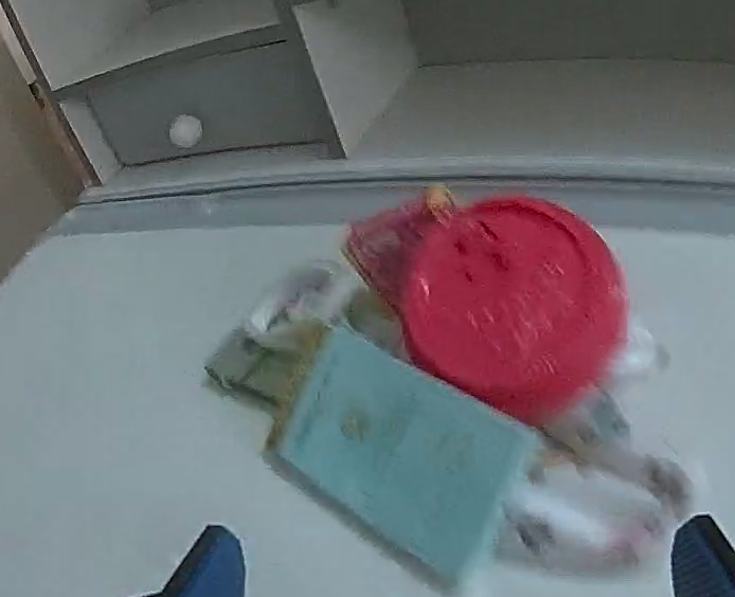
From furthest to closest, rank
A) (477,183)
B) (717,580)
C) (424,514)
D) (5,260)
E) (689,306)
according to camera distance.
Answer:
1. (5,260)
2. (477,183)
3. (689,306)
4. (424,514)
5. (717,580)

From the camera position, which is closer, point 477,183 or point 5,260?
point 477,183

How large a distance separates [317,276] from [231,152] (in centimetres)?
24.2

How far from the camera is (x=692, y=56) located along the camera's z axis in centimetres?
41.0

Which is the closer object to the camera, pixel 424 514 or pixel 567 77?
pixel 424 514

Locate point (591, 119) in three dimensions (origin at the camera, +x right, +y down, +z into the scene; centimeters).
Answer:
(13.6, -11.5, 38.1)

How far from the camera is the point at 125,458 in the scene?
11.39 inches

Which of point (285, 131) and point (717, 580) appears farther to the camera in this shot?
point (285, 131)

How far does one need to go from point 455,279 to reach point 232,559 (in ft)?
0.463

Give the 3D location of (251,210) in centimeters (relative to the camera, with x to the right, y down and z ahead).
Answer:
(-7.6, -5.8, 42.0)

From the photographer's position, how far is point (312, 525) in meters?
0.232

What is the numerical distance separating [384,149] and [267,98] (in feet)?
0.302

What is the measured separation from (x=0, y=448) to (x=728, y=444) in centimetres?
36.7

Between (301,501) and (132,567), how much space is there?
0.263 feet

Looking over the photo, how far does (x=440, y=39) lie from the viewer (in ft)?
1.609

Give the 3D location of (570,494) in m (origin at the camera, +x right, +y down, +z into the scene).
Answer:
(0.062, 0.060, 0.188)

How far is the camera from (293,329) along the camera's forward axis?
0.891 ft

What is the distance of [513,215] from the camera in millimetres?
227

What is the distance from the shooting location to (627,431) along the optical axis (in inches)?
7.71

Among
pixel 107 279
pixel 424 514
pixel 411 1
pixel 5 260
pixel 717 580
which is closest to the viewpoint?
pixel 717 580

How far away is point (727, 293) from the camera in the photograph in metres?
0.249

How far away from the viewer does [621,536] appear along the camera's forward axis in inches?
6.88

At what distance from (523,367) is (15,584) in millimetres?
250
